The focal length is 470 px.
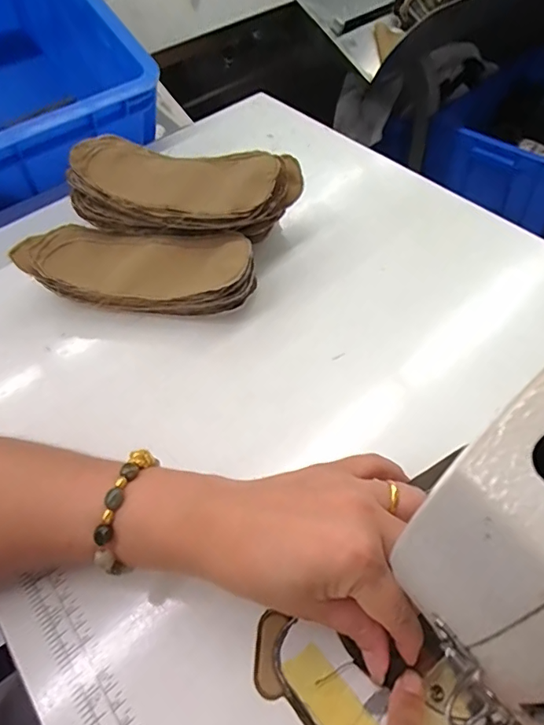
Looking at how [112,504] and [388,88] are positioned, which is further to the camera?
[388,88]

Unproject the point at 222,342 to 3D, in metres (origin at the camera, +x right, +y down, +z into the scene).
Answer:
(-0.042, -0.017, 0.400)

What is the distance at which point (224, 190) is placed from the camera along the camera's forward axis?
0.427 metres

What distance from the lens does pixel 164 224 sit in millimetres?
435

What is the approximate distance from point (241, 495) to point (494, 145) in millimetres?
1094

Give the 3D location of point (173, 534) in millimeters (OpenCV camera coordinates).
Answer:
(-51, 88, 242)

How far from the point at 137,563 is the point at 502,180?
1131 millimetres

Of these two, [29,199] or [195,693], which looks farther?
[29,199]

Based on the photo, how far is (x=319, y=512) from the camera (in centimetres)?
24.4

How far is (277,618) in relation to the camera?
0.281m

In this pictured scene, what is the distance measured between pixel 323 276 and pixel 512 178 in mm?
840

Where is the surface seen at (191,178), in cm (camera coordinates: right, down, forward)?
(-7.6, -17.4, 44.5)

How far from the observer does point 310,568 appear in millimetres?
226

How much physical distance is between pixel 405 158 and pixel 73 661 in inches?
49.37

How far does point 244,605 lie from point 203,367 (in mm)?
177

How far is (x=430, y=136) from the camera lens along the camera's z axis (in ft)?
3.618

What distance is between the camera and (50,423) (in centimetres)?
36.3

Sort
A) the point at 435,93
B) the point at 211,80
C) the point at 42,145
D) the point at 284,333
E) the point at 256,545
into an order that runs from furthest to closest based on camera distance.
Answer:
the point at 211,80, the point at 435,93, the point at 42,145, the point at 284,333, the point at 256,545

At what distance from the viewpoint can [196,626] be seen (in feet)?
0.924

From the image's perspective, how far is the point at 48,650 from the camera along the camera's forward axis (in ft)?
0.904

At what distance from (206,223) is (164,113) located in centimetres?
44.1

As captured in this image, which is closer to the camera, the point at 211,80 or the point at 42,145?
the point at 42,145

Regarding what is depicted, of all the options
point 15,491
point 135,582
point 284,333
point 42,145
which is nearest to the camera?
point 15,491
